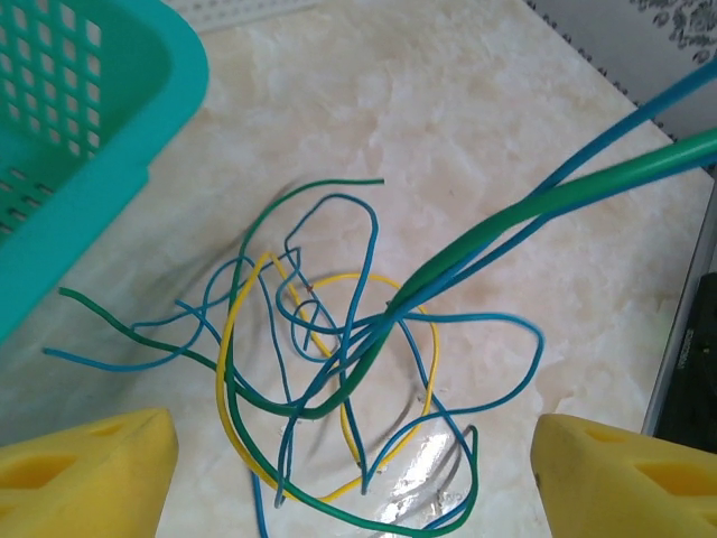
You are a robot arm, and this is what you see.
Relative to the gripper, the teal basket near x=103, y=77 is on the left.
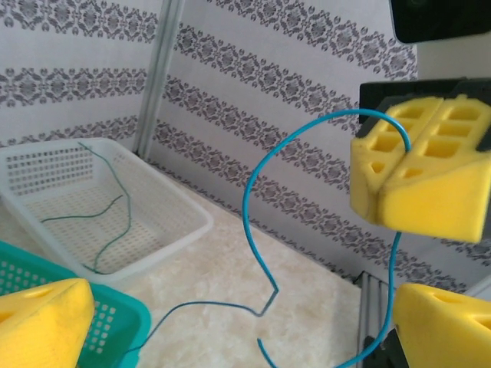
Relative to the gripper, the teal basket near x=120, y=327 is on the left.
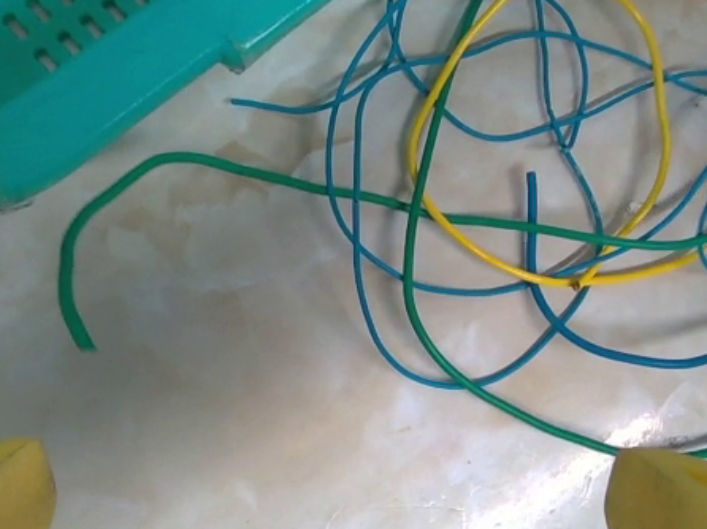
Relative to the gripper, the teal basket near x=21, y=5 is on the left.
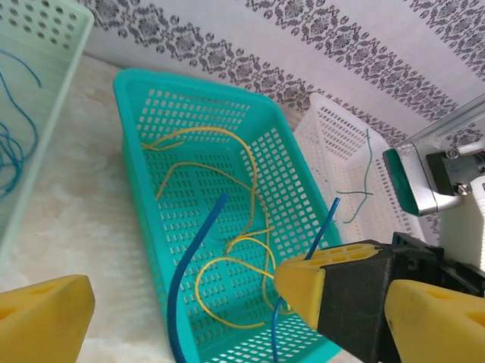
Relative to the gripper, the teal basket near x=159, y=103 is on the left.
